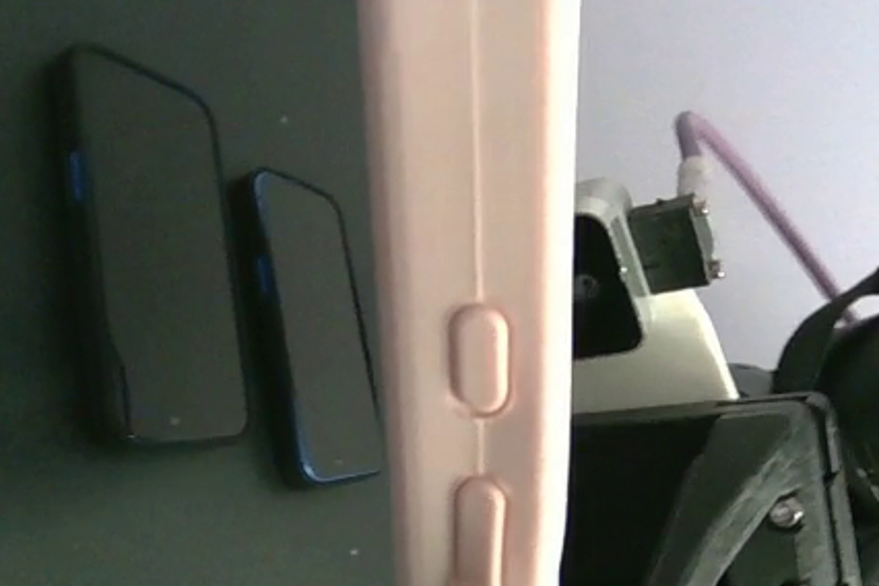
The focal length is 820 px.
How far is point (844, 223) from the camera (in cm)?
72.3
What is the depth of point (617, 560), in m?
0.218
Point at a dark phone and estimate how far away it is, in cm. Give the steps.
Pixel: (141, 164)
Edge pixels: (129, 60), (174, 443)
Size in the image = √((174 − 129)² + (443 − 60)²) = 386 px
Actual size ≈ 14.7 cm
Distance from the camera = focal length × actual size ÷ size in the image = 820 × 14.7 ÷ 386 = 31.2 cm
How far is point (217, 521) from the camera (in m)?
0.319
